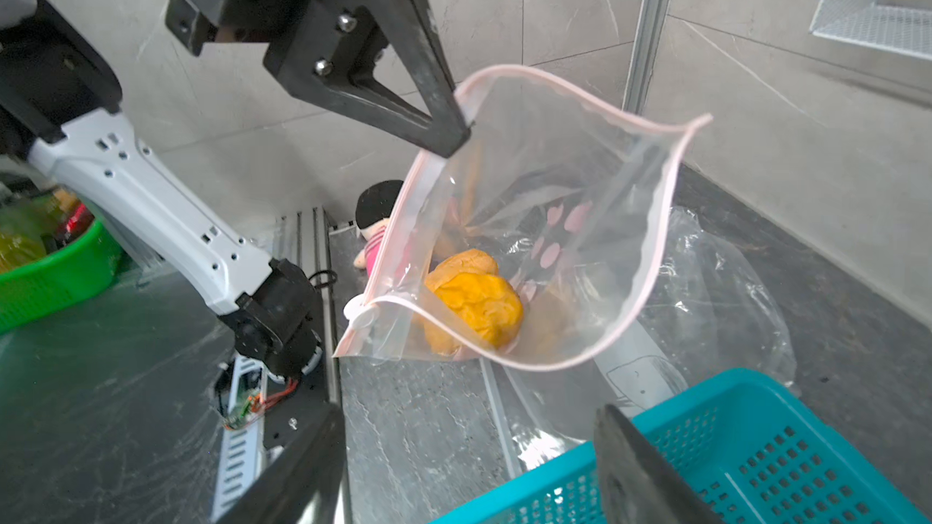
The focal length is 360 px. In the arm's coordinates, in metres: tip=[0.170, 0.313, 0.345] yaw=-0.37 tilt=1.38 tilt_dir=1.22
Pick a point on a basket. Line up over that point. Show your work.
Basket: pixel (770, 467)
Going straight down, the gripper lands: below the picture
Gap right in the picture ≈ 0.240 m
Gap up in the picture ≈ 0.083 m
Picture right, in the arm's axes = (cos(yaw), sin(yaw)) = (cos(-0.37), sin(-0.37)) = (0.932, -0.362)
Picture up, in the arm's axes = (-sin(yaw), cos(yaw)) = (0.362, 0.932)
Move = gap right * picture right + gap up * picture up = 0.240 * (0.932, -0.362) + 0.083 * (0.362, 0.932) = (0.254, -0.010) m
Goal = tip + move = (0.170, 0.313) + (0.254, -0.010) = (0.424, 0.303) m
Distance to move = sqrt(0.254^2 + (-0.010)^2) = 0.254 m
Lined up before the move (within 0.02 m)? 0.254 >= 0.02, so no
